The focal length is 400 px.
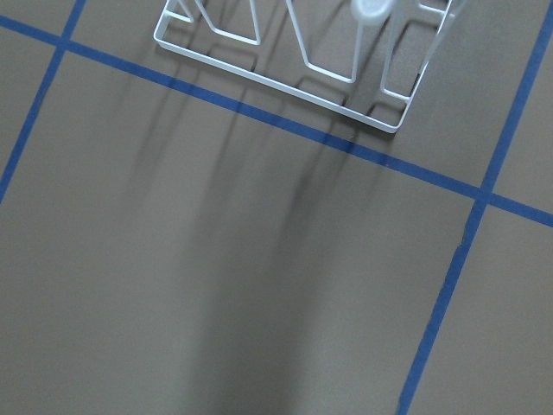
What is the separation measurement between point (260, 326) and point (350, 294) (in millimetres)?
80

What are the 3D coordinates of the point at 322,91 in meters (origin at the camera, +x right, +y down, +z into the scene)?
(0.039, -0.099, 0.342)

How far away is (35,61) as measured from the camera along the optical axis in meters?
0.37

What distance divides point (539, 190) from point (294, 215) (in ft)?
0.65

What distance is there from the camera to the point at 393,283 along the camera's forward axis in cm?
32.9

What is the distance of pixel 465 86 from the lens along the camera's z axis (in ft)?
1.09

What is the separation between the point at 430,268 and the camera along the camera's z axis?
327 mm

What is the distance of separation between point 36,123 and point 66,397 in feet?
0.82

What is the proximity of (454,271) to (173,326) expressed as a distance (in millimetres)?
240

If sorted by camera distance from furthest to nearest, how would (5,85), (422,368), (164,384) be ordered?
(5,85) > (164,384) > (422,368)

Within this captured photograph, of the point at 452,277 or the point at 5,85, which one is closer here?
the point at 452,277

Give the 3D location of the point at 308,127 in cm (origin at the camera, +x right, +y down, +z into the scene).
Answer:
(2.7, -6.8, 34.4)

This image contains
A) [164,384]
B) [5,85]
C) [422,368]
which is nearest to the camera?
[422,368]

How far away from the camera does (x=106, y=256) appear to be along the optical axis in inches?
14.00

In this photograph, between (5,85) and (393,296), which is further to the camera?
(5,85)

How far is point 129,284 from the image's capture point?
1.155 ft

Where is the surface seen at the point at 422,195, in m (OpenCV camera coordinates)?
(0.120, -0.009, 0.331)

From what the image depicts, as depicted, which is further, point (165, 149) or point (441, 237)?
point (165, 149)

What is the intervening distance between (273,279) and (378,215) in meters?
0.10

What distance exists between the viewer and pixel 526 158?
0.32 m

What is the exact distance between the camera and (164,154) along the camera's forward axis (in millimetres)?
356

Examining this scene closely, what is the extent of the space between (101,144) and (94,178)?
0.03 m

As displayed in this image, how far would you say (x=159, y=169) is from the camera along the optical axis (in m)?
0.35
